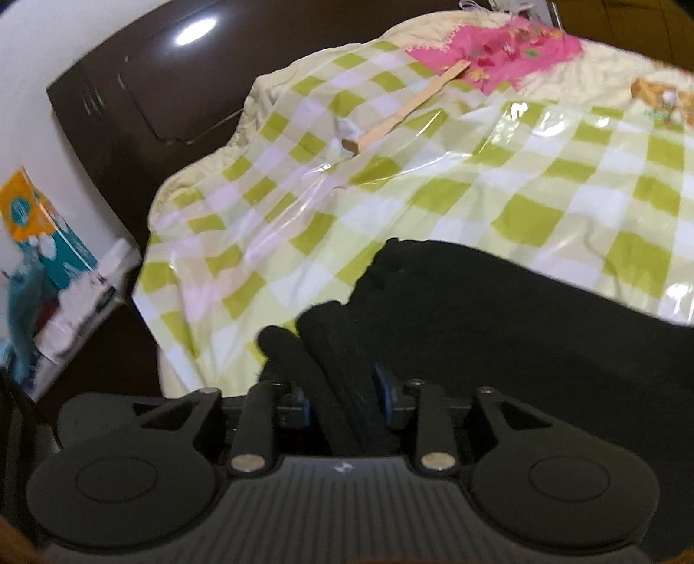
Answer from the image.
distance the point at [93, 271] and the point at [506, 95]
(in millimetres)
980
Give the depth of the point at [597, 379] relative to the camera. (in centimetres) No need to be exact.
12
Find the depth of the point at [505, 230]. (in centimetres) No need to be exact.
25
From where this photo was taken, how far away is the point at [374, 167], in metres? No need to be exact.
0.38
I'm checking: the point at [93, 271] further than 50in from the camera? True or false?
false
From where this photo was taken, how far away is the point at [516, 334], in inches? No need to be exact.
6
